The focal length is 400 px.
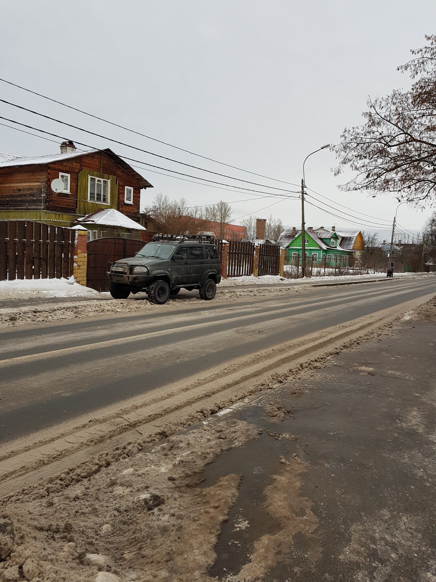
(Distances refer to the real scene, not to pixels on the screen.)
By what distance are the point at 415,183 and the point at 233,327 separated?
723 cm

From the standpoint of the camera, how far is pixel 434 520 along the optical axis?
250cm

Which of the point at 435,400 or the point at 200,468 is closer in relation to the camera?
the point at 200,468

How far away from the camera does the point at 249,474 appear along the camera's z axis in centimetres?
299

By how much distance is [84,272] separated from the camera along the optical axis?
16.4 meters

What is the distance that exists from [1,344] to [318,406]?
5647mm

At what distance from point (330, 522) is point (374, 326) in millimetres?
8510

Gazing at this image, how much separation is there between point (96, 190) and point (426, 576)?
110 ft

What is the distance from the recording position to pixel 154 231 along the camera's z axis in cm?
4488

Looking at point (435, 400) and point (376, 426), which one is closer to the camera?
point (376, 426)

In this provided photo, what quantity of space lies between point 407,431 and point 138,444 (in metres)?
2.57

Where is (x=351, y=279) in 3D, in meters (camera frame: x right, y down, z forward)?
(13.03, -1.11, 38.66)

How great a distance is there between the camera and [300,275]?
3631 cm

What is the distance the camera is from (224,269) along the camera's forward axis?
1015 inches

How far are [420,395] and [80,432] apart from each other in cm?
399

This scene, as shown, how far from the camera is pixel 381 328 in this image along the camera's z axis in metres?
9.90

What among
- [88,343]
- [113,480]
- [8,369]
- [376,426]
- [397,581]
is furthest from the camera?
[88,343]

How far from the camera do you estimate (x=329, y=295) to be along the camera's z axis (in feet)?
65.1

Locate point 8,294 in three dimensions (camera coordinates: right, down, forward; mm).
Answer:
(-7170, 131, 13602)

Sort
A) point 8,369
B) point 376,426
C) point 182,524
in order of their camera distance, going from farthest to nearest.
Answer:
point 8,369 > point 376,426 > point 182,524

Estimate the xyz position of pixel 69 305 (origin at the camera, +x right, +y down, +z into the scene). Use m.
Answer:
(-4.59, 0.44, 12.27)

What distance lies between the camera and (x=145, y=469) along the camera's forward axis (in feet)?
9.97

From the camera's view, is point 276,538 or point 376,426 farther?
point 376,426
